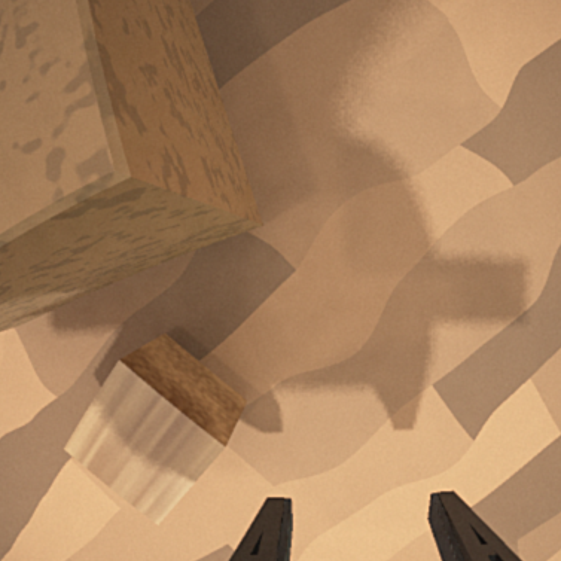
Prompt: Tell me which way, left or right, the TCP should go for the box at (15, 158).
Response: Left

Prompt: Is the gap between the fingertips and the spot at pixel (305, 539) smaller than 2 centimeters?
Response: No

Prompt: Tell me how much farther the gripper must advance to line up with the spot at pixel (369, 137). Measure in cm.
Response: Around 3 centimeters

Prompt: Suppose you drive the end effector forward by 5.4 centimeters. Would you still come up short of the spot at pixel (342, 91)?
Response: No

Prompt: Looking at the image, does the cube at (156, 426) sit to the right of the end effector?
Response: No

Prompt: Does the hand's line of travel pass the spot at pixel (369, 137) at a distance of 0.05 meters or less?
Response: No

